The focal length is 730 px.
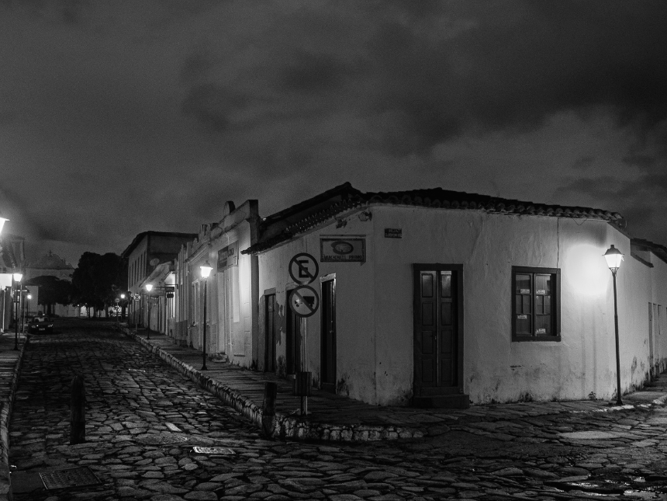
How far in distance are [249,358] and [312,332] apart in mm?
5648

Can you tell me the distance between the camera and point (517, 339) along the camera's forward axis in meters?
13.4

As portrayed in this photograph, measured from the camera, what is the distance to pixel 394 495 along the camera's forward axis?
6.65m

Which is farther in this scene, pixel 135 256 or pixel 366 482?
pixel 135 256

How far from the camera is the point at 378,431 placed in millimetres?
10244

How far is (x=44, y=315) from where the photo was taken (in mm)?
76995

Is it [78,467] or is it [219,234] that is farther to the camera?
[219,234]

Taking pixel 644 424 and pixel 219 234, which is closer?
pixel 644 424

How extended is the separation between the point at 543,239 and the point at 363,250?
415 centimetres

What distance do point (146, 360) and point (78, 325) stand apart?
34.2 metres

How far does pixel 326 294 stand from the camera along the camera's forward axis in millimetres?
14760

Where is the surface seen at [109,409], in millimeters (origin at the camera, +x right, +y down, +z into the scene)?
(-3847, 2731, 12647)

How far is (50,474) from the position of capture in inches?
310

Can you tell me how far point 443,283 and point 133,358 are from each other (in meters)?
16.4

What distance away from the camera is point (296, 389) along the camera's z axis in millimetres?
11680

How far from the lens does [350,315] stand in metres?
13.0

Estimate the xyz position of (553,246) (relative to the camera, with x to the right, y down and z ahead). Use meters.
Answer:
(4.17, -0.08, 13.90)

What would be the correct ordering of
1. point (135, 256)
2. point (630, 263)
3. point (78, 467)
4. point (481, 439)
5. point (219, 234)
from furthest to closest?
1. point (135, 256)
2. point (219, 234)
3. point (630, 263)
4. point (481, 439)
5. point (78, 467)

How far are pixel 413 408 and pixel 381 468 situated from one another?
4588 millimetres

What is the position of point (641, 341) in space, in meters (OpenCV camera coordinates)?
(7.12, 2.09, 16.99)

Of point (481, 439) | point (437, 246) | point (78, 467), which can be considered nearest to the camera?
point (78, 467)

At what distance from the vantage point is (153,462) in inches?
330

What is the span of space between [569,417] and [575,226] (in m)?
3.94
